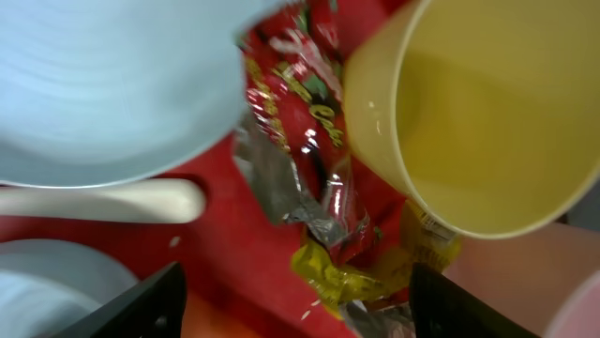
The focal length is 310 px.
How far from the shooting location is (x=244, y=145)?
11.2 cm

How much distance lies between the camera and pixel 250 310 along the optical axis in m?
0.17

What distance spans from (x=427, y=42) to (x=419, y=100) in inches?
1.07

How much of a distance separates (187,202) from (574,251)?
15.2 cm

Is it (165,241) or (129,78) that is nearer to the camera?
(129,78)

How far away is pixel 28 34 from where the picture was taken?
0.390ft

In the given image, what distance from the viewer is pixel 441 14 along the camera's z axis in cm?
11.4

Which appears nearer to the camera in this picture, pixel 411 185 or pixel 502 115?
pixel 411 185

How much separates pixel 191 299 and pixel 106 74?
11.4 cm

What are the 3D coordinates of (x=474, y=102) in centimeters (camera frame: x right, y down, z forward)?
(7.2, -2.8, 12.4)

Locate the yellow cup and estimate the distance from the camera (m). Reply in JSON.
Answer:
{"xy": [478, 112], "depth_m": 0.122}

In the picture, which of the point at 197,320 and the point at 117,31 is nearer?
the point at 117,31

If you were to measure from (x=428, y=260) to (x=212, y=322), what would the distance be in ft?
0.38

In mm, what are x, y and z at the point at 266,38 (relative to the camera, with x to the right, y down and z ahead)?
(-10, -40, 93)

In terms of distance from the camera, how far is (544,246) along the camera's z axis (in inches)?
4.39

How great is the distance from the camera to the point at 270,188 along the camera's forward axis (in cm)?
11.6

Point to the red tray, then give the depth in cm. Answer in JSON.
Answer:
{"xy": [216, 253], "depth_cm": 15.6}

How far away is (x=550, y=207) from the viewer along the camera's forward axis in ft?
0.27

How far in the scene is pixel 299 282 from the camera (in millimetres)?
169
